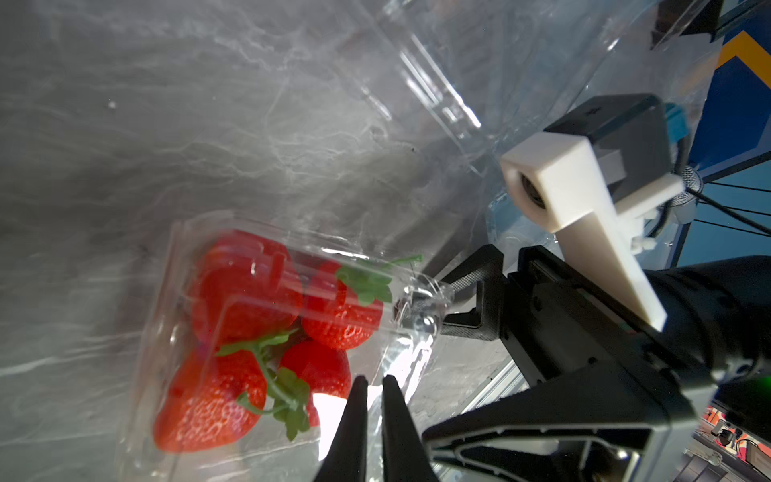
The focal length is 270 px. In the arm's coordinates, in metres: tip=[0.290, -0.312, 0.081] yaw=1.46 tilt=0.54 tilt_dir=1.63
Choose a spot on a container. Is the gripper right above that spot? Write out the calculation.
Container: at (362, 322)
Going straight down, the gripper lands at: (341, 332)
Offset right in the image ≈ 0.010 m
Offset up in the image ≈ 0.001 m
Image right, in the arm's axes = (cos(yaw), sin(yaw)) = (cos(1.46), sin(1.46)) = (0.111, 0.994)
Image up, in the arm's axes = (-sin(yaw), cos(yaw)) = (-0.994, 0.111)
Move = offset right × image right + offset up × image up = 0.010 × (0.111, 0.994) + 0.001 × (-0.994, 0.111) = (0.000, 0.010) m
New position = tip + move = (0.290, -0.312) + (0.000, 0.010) = (0.290, -0.302) m
Length of the move = √(0.000² + 0.010²) = 0.010 m
Lined up (within 0.02 m)? 0.010 < 0.02, so yes
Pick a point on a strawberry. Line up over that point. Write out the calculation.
Strawberry: at (204, 419)
Going straight down, the gripper lands at: (341, 332)
Offset right in the image ≈ -0.056 m
Offset up in the image ≈ -0.012 m
Image right, in the arm's axes = (cos(yaw), sin(yaw)) = (cos(1.46), sin(1.46)) = (0.111, 0.994)
Image up, in the arm's axes = (-sin(yaw), cos(yaw)) = (-0.994, 0.111)
Move = offset right × image right + offset up × image up = -0.056 × (0.111, 0.994) + (-0.012) × (-0.994, 0.111) = (0.006, -0.057) m
New position = tip + move = (0.290, -0.312) + (0.006, -0.057) = (0.296, -0.369) m
Length of the move = √(0.006² + (-0.057)²) = 0.057 m
Already lined up (within 0.02 m)? 0.057 ≥ 0.02, so no
